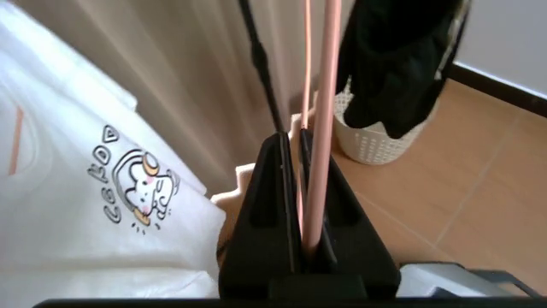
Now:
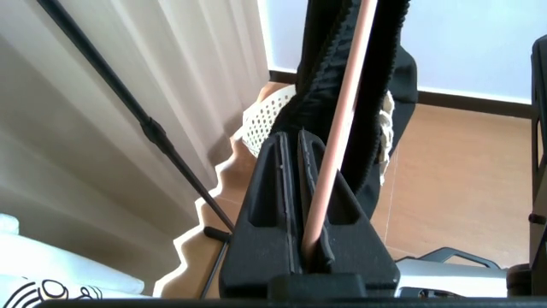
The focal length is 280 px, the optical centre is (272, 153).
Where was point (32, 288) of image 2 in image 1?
[138, 154]
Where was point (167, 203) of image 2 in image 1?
[242, 131]
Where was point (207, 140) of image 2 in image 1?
[292, 88]
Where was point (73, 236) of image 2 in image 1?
[167, 130]
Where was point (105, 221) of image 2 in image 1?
[192, 127]
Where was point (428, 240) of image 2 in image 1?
[485, 260]
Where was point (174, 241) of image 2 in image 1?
[237, 168]
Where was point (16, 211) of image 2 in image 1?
[137, 93]
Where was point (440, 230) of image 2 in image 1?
[504, 255]
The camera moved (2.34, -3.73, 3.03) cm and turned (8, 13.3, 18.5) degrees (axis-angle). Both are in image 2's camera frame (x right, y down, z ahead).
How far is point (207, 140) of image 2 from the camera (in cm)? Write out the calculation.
In image 1: (292, 88)
Lens distortion: small
Corrected for the turn = (292, 88) rotated by (-8, -13.3, -18.5) degrees = (212, 134)
Parallax in y = 134 − 140 = -6 px, too small to triangulate
Estimated depth ≈ 126.7 cm
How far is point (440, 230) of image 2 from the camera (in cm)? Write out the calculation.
In image 1: (504, 255)
Lens distortion: small
Corrected for the turn = (504, 255) rotated by (-8, -13.3, -18.5) degrees = (440, 219)
Parallax in y = 219 − 230 = -11 px
Pixels from centre = 219 − 153 = 66 px
Depth = (focal length × move down − pixels from centre × move ahead) ÷ parallax = (280 × (-3.73) − 66 × 3.03) ÷ (-11) = (-1044.4 − 199.98) ÷ (-11) = -1244.38 ÷ (-11) = 113.1 cm
